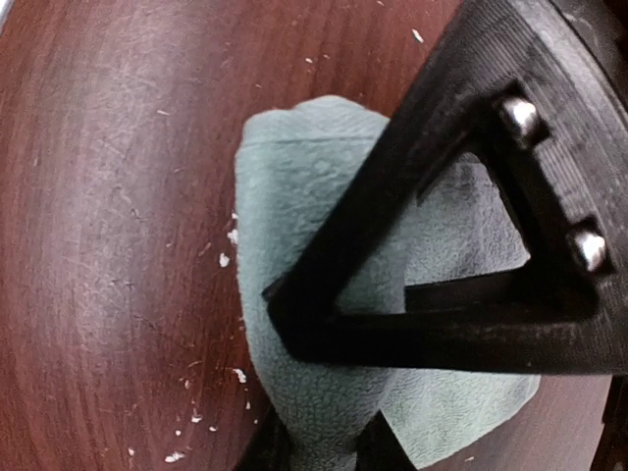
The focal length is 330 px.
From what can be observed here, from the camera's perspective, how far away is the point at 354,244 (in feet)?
0.193

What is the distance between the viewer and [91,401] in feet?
0.286

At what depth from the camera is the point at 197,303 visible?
9.7 centimetres

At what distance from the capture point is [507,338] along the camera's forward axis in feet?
0.134

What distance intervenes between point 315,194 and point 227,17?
0.068 m

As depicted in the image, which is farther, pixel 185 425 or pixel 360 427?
pixel 185 425

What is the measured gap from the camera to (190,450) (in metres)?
0.100

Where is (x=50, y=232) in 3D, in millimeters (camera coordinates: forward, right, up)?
(80, -83, 0)

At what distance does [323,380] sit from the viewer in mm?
75

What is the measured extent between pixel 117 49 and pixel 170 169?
4.5 centimetres

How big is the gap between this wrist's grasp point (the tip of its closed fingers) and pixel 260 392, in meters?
0.026

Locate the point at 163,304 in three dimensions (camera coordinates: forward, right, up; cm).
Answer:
(9.4, -4.8, -2.2)

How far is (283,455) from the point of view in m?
0.069

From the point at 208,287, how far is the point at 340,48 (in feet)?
0.297

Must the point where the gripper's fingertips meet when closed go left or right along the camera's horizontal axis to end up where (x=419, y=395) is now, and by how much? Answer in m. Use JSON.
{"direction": "right", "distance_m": 0.036}

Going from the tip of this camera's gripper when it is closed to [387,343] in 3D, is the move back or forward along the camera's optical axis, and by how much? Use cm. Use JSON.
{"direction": "back", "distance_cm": 3.4}

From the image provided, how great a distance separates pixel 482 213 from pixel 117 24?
144mm

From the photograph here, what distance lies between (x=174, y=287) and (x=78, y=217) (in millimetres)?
38

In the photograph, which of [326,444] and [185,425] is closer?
[326,444]

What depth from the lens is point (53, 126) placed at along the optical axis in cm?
7.7

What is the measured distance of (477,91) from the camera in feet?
0.121

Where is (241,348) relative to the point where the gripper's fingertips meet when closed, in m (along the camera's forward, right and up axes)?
(0.011, -0.027, 0.017)

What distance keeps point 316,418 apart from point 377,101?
0.329 ft

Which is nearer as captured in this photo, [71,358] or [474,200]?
[71,358]

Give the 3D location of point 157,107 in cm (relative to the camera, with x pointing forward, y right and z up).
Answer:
(8.7, -4.9, 3.8)
